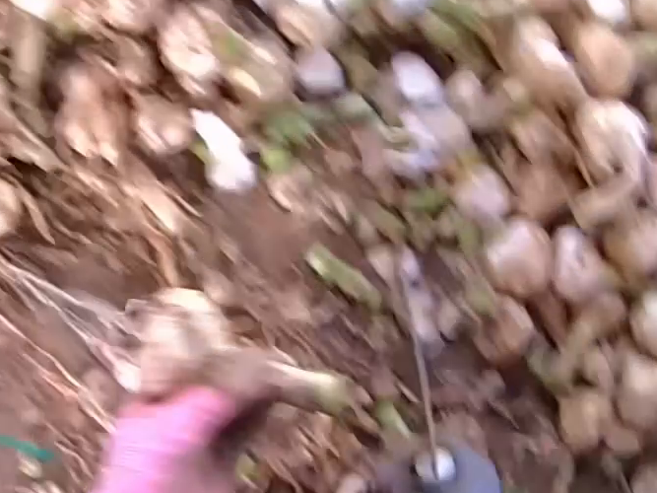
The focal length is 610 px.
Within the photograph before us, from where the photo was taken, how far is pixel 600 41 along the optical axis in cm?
44.0

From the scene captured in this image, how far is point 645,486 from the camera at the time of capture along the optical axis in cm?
48.1

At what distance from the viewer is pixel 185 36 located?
0.442 m

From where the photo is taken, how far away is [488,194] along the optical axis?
1.657ft

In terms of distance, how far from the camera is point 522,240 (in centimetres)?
47.9

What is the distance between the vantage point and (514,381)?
0.496 meters

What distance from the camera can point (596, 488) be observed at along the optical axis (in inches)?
19.69

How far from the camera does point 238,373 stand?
29.9 cm

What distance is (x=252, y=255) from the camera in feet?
1.628
